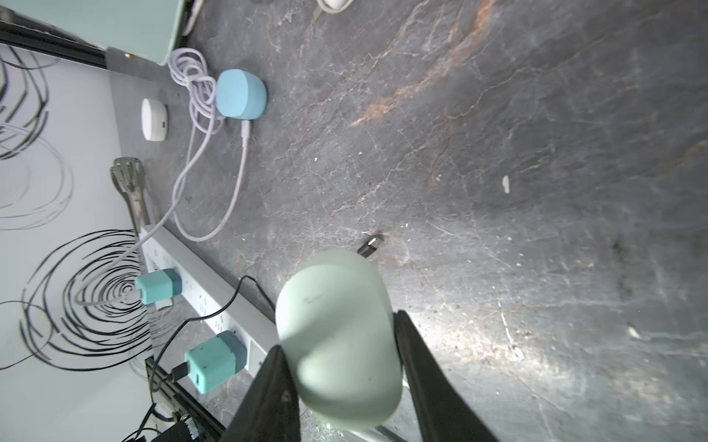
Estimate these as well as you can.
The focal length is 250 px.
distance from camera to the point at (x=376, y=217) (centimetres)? About 20.7 centimetres.
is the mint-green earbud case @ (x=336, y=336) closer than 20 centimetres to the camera yes
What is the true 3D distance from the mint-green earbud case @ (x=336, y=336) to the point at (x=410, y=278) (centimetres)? Just about 11.7 centimetres.
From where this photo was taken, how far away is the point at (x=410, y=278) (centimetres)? 18.7 centimetres from the camera.
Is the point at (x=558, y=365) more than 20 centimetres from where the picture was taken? no
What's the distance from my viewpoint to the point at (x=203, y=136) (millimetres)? 375 millimetres from the camera.
